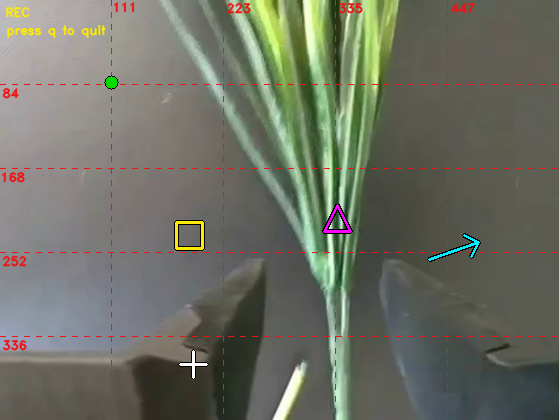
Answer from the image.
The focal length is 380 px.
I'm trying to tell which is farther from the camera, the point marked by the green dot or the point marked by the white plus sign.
point marked by the green dot
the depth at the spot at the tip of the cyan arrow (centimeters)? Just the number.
13
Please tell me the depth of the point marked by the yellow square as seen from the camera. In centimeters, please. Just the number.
14
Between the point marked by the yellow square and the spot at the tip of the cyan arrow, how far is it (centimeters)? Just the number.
10
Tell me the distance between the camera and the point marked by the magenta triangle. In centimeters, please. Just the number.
12
